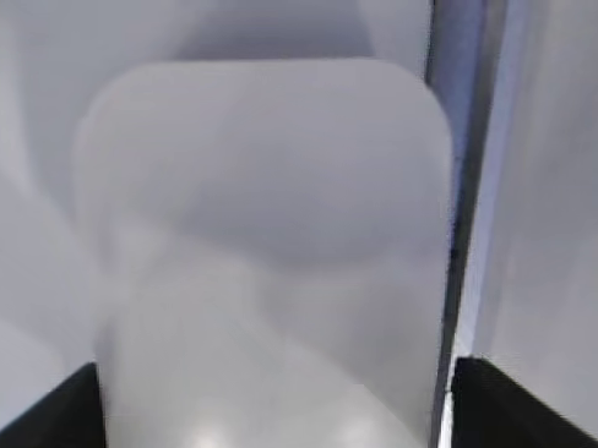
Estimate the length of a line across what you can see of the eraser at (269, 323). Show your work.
True span: about 6.4 cm
Opposite edges: (104, 323), (440, 323)
Span in pixels = 440 - 104 = 336 px
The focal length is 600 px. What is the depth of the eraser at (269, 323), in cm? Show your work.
Distance = focal length * true span / span in pixels = 600 * 6.4 / 336 = 11.4 cm
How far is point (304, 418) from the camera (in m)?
0.123
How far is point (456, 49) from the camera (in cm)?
13.2
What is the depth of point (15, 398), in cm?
15.7
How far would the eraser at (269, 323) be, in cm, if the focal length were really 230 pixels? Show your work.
Distance = focal length * true span / span in pixels = 230 * 6.4 / 336 = 4.4 cm
